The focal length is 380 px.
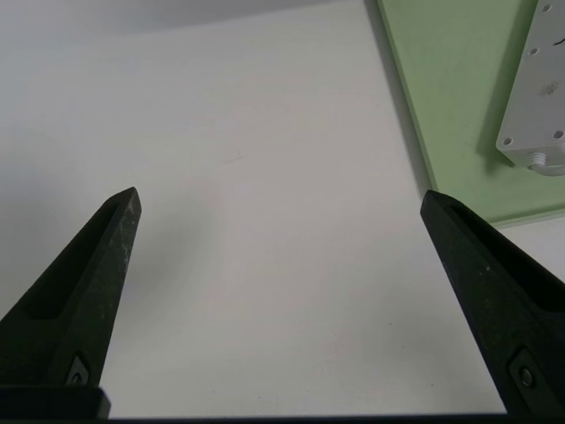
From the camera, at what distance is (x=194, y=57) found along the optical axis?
320 mm

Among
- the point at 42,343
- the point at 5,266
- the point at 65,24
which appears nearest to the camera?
the point at 42,343

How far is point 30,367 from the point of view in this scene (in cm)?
6.1

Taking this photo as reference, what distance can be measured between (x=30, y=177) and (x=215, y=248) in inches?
6.24

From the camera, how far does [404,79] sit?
1.052 feet

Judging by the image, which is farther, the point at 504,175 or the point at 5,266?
the point at 504,175

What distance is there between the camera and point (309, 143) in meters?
0.312

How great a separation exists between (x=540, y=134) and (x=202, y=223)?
0.254 m

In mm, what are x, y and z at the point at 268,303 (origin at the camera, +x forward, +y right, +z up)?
(282, -11, -68)

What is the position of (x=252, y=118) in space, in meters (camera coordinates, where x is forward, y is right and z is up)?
(0.312, -0.026, 0.077)

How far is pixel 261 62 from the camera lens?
1.063 feet

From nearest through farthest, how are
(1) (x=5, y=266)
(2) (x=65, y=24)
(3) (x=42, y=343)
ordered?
(3) (x=42, y=343), (1) (x=5, y=266), (2) (x=65, y=24)

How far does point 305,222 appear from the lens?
0.298 m

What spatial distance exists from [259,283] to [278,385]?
0.073 m

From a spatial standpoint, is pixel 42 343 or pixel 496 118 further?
pixel 496 118

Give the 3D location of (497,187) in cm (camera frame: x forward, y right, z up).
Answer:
(31.7, 17.1, 1.9)

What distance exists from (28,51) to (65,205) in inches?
5.65

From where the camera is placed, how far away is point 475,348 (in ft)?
0.949

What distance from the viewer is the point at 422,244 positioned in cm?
30.3

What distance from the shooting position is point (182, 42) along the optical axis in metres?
0.322

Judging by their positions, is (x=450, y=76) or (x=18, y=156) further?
(x=450, y=76)

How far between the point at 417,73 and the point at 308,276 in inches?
7.73

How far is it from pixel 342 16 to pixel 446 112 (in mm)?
123
